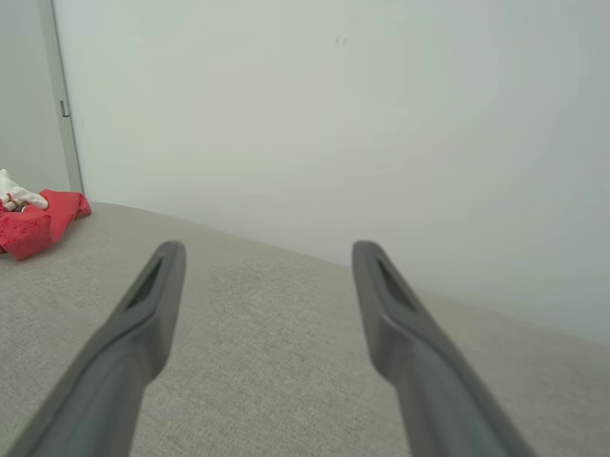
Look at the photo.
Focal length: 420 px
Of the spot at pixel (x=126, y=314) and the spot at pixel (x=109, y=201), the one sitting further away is the spot at pixel (x=109, y=201).
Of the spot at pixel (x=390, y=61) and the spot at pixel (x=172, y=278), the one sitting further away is the spot at pixel (x=390, y=61).
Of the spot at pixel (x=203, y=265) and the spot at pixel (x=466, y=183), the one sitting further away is the spot at pixel (x=466, y=183).
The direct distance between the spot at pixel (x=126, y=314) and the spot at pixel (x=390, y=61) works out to 56.8 cm.
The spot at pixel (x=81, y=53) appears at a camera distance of 84.5 cm.
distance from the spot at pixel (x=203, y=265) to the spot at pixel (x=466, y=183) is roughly 36.2 cm
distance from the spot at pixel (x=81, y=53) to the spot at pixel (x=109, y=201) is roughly 33.0 cm
